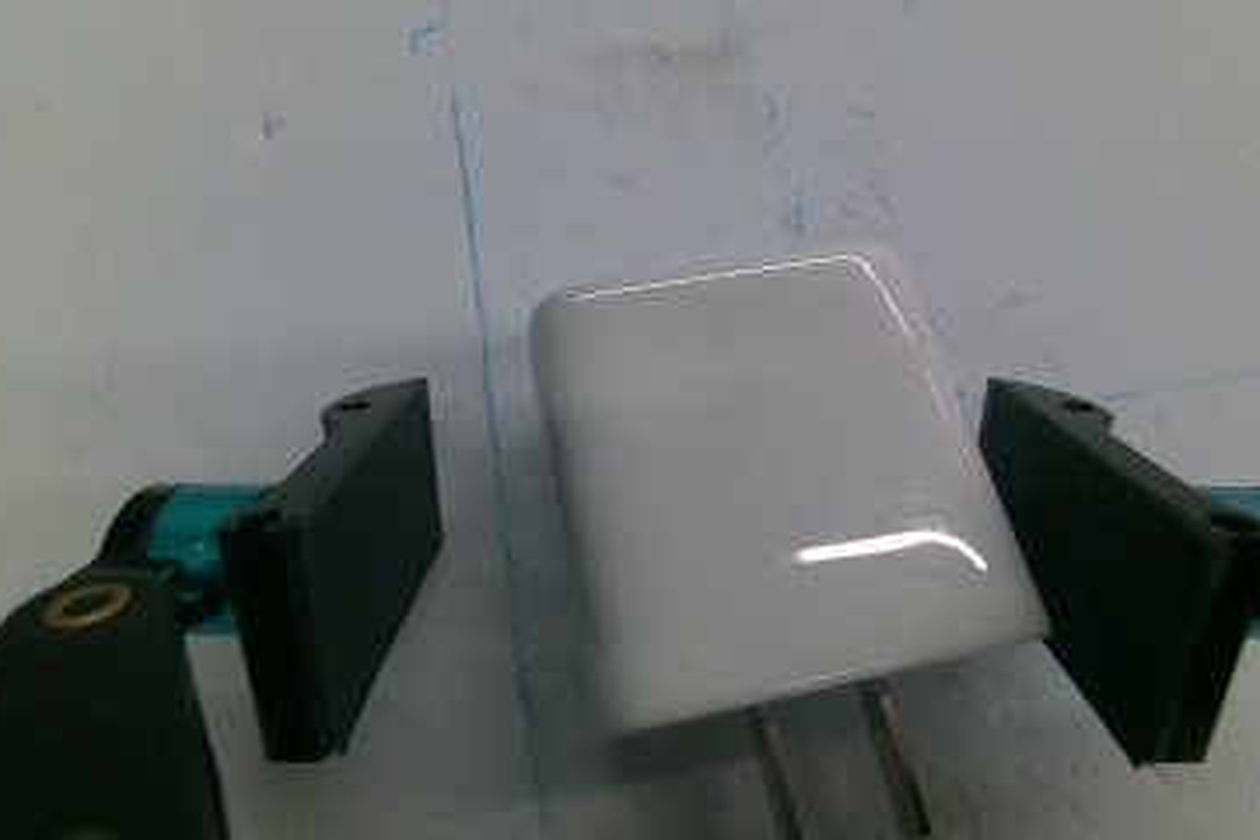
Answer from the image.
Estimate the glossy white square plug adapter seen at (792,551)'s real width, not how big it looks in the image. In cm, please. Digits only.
4.4
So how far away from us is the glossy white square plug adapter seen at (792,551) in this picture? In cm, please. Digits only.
7.6
